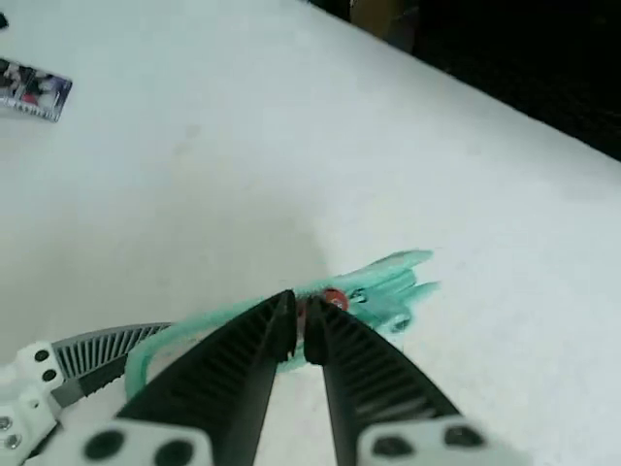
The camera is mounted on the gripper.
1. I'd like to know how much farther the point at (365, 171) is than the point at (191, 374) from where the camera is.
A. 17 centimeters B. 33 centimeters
B. 33 centimeters
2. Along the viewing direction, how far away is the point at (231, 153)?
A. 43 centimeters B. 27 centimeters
A. 43 centimeters
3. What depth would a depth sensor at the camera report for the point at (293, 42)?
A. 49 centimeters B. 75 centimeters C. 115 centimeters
A. 49 centimeters
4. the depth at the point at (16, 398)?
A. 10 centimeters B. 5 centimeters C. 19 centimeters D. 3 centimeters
C. 19 centimeters
